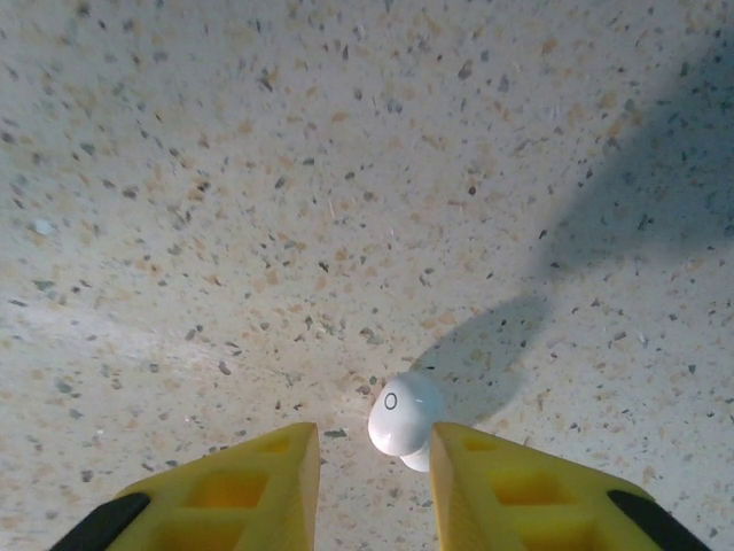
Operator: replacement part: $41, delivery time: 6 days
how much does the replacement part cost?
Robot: $41
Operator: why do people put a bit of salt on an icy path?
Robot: salt lowers the freezing point of water, so it helps the ice melt.
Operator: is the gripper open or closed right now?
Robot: it's open
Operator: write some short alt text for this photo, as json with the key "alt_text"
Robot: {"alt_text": "a small shiny white object, likely an earbud, by two yellow gripper fingers on a speckled surface"}
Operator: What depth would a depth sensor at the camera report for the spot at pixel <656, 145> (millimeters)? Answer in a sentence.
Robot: The camera is 113 mm from the spot at pixel <656, 145>.
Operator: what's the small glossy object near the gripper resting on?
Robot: it's resting on a pale, speckled surface.
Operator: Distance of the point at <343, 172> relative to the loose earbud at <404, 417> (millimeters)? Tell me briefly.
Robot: Around 61 mm.
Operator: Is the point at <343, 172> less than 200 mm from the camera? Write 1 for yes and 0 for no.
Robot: 1
